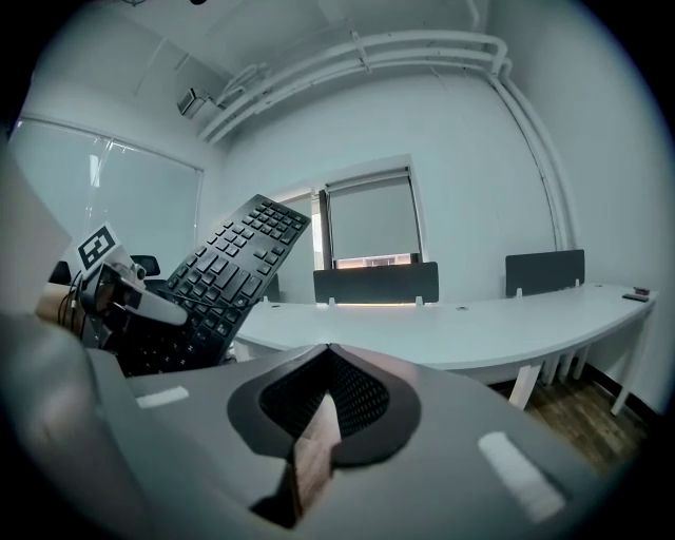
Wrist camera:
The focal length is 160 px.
### Tell me the distance from the viewpoint to the spot at column 256, row 245. Give it in centimeters.
Approx. 23.1 centimeters.

### For this image, determine the depth of the spot at column 227, row 190. Give it in centimeters.
Approx. 161.0 centimeters.

### If I'm looking through this camera, how far away is the spot at column 400, row 145 (centimeters)?
Approx. 92.9 centimeters.

